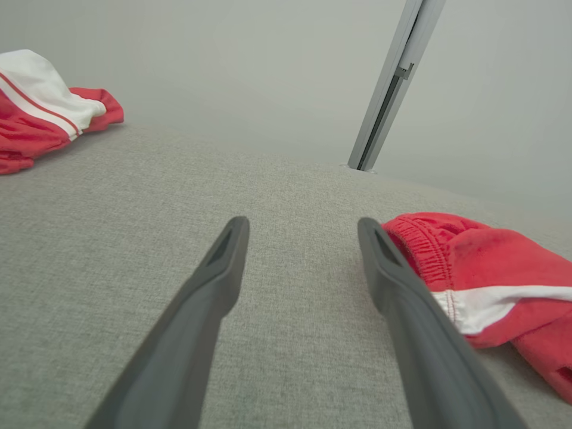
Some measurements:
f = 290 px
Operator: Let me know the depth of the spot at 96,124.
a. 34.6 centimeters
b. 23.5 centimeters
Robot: a
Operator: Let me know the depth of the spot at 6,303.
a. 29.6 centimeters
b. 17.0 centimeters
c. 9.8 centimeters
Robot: b
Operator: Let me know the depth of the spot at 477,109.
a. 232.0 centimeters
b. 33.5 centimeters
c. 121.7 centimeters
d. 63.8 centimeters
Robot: d
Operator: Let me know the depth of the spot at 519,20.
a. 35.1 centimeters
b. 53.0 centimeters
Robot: b
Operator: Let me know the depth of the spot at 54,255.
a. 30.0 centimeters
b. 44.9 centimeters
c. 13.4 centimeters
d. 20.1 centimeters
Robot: d
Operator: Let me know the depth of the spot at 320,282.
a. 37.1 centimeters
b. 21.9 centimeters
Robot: b
